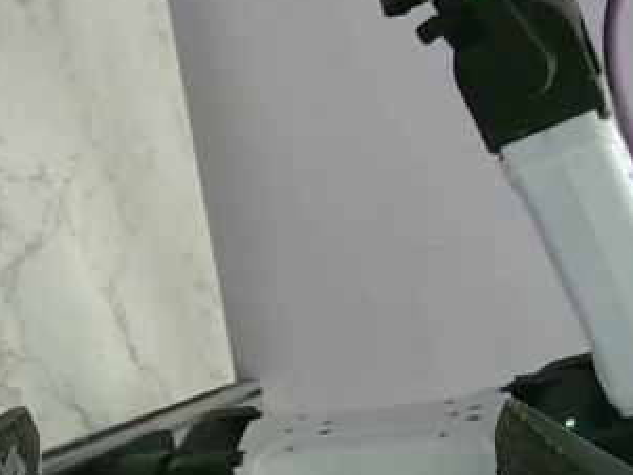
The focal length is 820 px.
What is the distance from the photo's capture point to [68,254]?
2.216ft

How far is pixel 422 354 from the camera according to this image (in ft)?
2.853

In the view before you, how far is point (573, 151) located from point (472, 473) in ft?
0.707

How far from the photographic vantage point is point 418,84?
863 mm

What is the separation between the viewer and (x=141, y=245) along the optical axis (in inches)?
30.66

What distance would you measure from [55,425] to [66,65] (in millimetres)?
316

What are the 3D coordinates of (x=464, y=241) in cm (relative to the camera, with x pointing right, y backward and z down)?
(14.9, -85.0, 0.6)

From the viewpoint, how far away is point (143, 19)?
0.864 metres

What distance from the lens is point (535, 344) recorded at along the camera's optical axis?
82.8cm

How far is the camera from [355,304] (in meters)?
0.894

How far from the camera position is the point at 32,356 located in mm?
610

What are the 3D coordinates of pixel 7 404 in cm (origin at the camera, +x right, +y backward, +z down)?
(-22.5, -57.6, 12.2)

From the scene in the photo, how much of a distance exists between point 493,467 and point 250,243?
49.1cm

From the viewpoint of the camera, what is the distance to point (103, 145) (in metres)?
0.753

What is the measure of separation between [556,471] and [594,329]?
1.156 ft

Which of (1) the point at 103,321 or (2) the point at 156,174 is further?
(2) the point at 156,174

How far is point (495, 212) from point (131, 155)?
363mm

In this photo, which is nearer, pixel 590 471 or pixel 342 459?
pixel 590 471

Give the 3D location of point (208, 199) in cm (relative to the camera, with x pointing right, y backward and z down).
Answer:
(-12.5, -94.8, -4.2)

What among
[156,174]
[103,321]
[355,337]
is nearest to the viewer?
[103,321]

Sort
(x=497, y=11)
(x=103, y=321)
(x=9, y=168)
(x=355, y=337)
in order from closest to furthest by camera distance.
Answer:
(x=497, y=11) → (x=9, y=168) → (x=103, y=321) → (x=355, y=337)

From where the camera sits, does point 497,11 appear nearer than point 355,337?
Yes

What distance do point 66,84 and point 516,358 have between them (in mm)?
506
